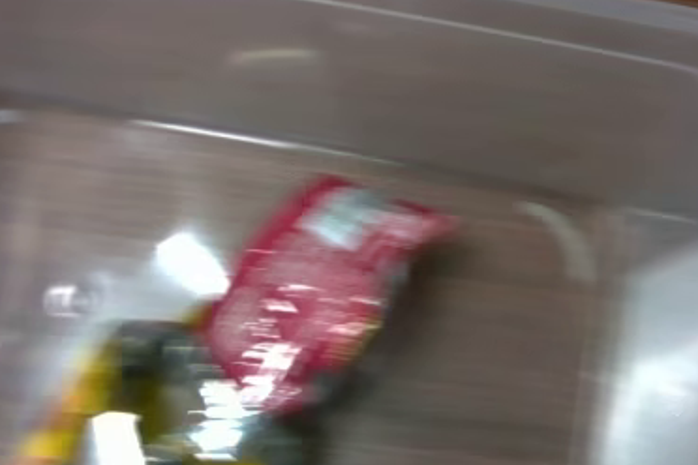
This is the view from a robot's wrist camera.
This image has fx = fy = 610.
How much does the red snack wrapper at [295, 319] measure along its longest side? It's about 0.082 m long.
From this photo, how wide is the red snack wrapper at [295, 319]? Just about 0.053 m.
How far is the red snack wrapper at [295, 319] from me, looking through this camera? It's about 0.206 m away.
